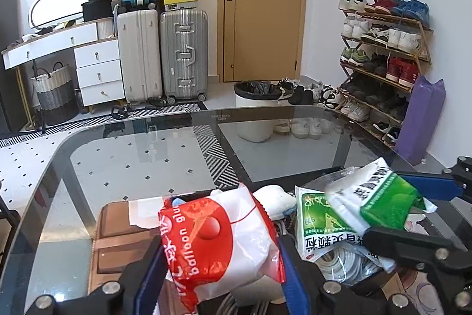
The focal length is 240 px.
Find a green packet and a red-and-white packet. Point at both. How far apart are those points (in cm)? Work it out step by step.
Green packet: at (371, 195), depth ~ 13.0 cm
Red-and-white packet: at (220, 245), depth ~ 10.2 cm
Difference across the image ~ 9.6 cm
Depth difference = 13.0 - 10.2 = 2.8 cm
Distance = sqrt(difference across the image**2 + depth difference**2) = sqrt(9.6**2 + 2.8**2) = 10.0 cm
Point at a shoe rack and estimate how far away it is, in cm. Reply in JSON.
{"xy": [384, 18], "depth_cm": 100.7}
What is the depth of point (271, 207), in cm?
18.5
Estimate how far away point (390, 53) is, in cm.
111.6
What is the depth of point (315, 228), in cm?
17.0
